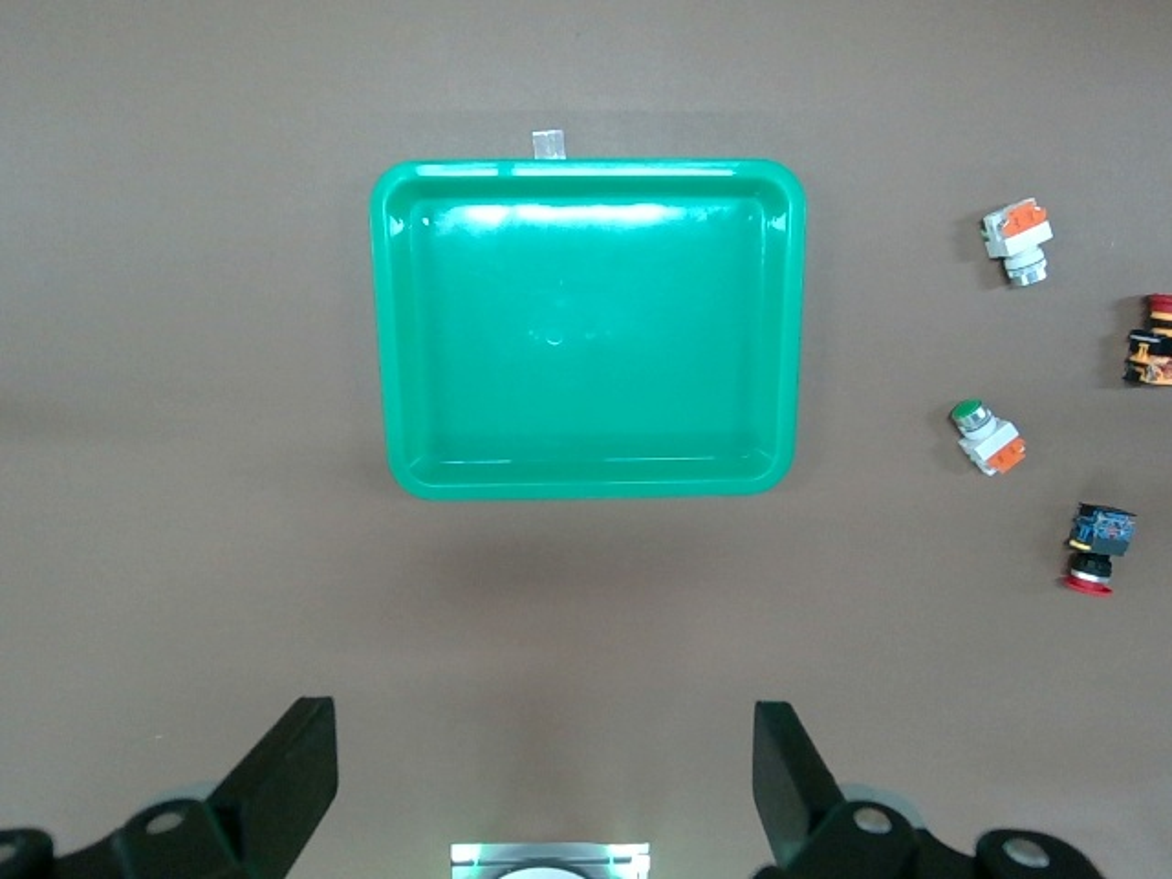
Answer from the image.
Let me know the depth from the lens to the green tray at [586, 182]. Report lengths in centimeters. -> It's about 54.9 cm away.
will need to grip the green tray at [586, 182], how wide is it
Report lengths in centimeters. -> Maybe 33.4 cm.
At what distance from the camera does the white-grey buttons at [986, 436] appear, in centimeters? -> Depth: 60.1 cm.
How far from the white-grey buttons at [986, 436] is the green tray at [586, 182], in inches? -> About 15.6 in apart.
